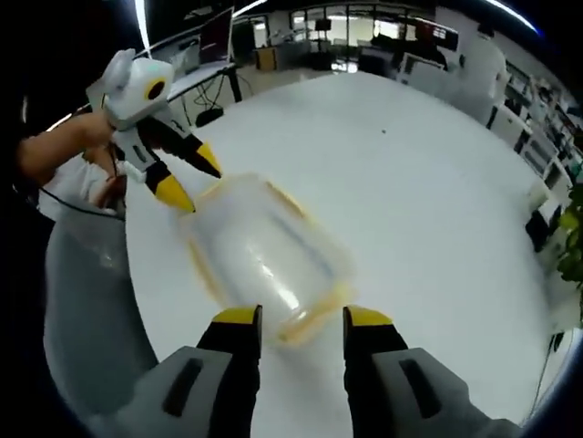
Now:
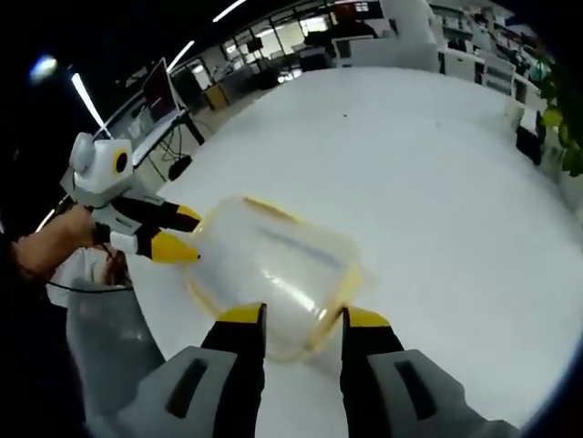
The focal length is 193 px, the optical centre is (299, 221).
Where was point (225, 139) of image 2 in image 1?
[263, 106]
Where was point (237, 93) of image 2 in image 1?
[288, 63]
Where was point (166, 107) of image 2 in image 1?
[217, 53]
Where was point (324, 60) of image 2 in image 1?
[383, 66]
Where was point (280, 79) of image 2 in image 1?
[333, 66]
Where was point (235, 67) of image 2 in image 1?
[295, 38]
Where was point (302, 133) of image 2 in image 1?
[339, 132]
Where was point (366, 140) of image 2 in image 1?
[396, 164]
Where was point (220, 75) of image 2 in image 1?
[279, 40]
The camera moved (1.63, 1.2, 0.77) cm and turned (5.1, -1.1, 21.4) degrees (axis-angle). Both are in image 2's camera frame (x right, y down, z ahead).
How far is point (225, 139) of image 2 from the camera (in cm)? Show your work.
Match in image 1: (263, 106)
Lens distortion: too large to triangulate
Depth by eye ~ 53.7 cm
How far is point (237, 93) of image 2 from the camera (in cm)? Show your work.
Match in image 1: (288, 63)
Lens distortion: too large to triangulate
Depth by eye ~ 380.2 cm
